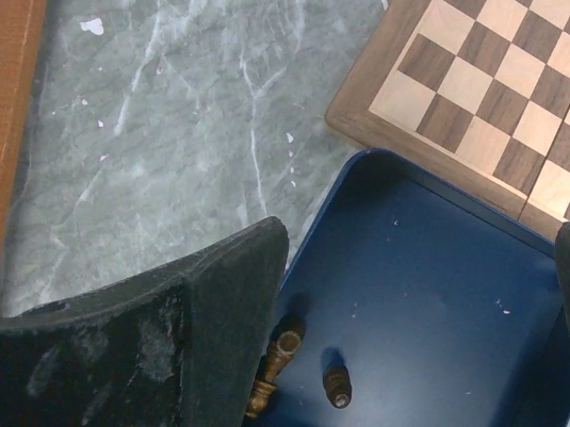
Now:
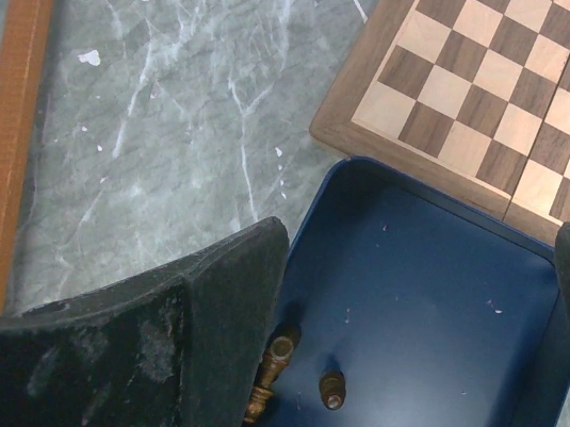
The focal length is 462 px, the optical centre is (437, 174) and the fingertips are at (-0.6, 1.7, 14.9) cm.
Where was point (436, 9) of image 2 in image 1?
out of view
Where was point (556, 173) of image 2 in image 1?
out of view
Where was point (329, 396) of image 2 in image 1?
[336, 394]
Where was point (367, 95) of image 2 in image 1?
[385, 84]
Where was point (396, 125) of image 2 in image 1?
[415, 117]
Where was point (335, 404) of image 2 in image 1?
[342, 402]
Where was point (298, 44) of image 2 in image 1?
[315, 25]
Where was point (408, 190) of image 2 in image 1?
[423, 184]
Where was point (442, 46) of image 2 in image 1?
[465, 37]
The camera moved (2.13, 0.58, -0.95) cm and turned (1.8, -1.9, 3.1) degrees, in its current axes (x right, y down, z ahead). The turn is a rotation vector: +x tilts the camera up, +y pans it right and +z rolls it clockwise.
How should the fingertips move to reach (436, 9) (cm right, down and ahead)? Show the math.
Match in image 1: out of view, so can't triangulate
Estimated depth ~ 33.3 cm
Right of the camera = (x - centre x) * depth / focal length = (436 - 437) * 33.3 / 462 = -0.1 cm
Down from the camera = (y - centre y) * depth / focal length = (9 - 174) * 33.3 / 462 = -11.9 cm
From the fingertips = (right, down, depth) - fingertips = (-0.1, -11.9, 33.3) - (-0.6, 1.7, 14.9) = (0.5, -13.6, 18.4) cm
Is that point where the fingertips would close? no
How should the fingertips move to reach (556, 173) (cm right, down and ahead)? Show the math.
Match in image 1: out of view, so can't triangulate
Estimated depth ~ 33.0 cm
Right of the camera = (x - centre x) * depth / focal length = (556 - 437) * 33.0 / 462 = 8.5 cm
Down from the camera = (y - centre y) * depth / focal length = (173 - 174) * 33.0 / 462 = -0.1 cm
From the fingertips = (right, down, depth) - fingertips = (8.5, -0.1, 33.0) - (-0.6, 1.7, 14.9) = (9.1, -1.8, 18.1) cm
Is that point where the fingertips would close? no
